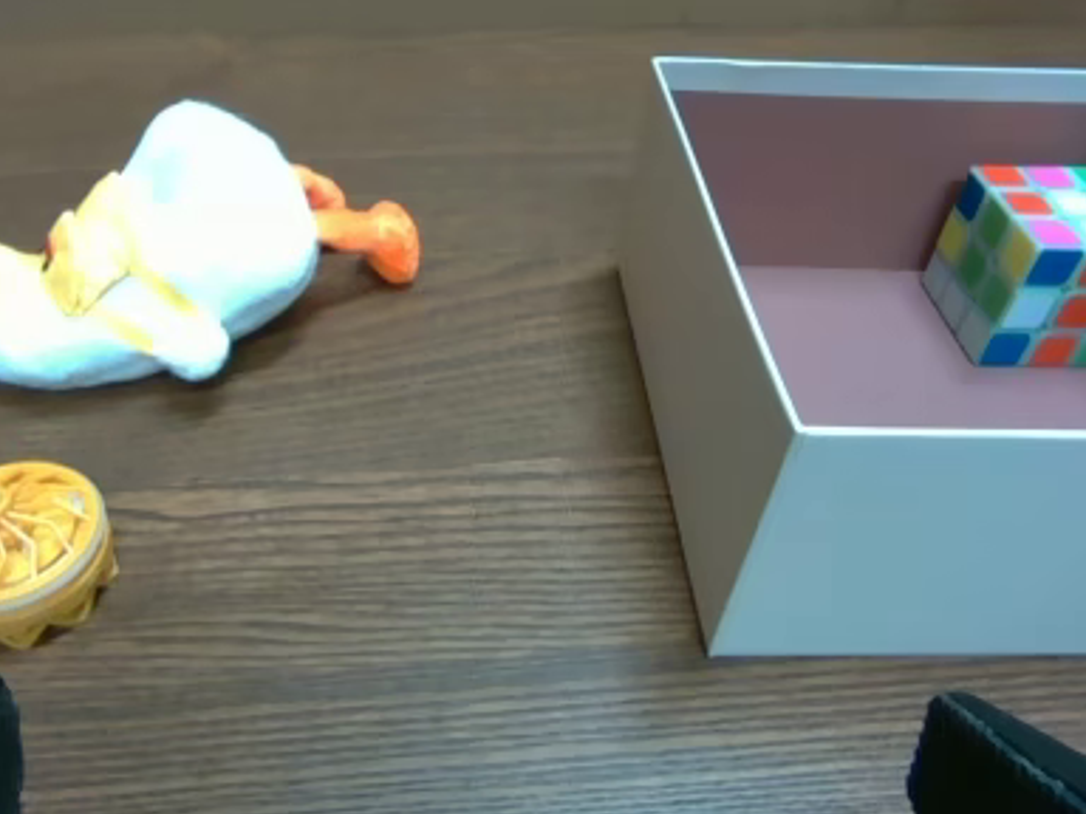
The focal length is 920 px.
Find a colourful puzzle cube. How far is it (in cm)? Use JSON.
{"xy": [1056, 255], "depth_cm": 31.8}
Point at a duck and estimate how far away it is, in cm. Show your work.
Pixel: (176, 264)
Endpoints: (124, 168), (220, 370)
Span in the image = √((220 - 124)² + (370 - 168)²) = 224 px
Physical span ≈ 7.6 cm
Distance = focal length × physical span / span in the image = 920 × 7.6 / 224 = 31.2 cm
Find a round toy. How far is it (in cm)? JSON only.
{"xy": [12, 561], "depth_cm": 24.5}
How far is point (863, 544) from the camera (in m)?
0.227
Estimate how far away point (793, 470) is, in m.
0.210
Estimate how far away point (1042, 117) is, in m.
0.350
